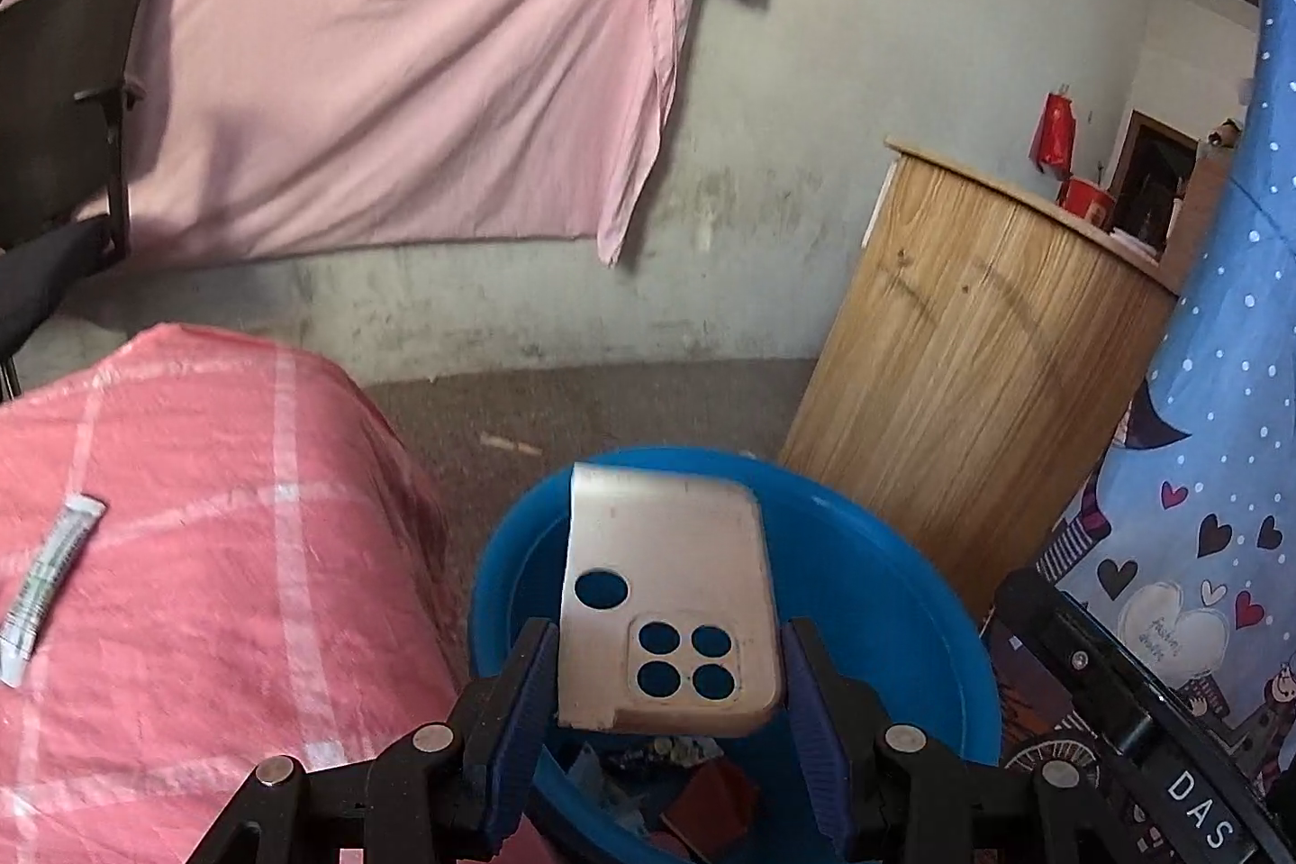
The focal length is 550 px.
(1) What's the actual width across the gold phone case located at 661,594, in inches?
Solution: 1.9 inches
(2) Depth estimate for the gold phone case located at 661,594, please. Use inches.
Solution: 4.9 inches
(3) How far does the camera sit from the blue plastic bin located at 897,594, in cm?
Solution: 31.6 centimeters
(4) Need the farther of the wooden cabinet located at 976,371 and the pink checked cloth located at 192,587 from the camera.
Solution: the wooden cabinet
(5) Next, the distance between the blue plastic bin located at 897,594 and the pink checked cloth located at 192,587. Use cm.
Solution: 35.0 centimeters
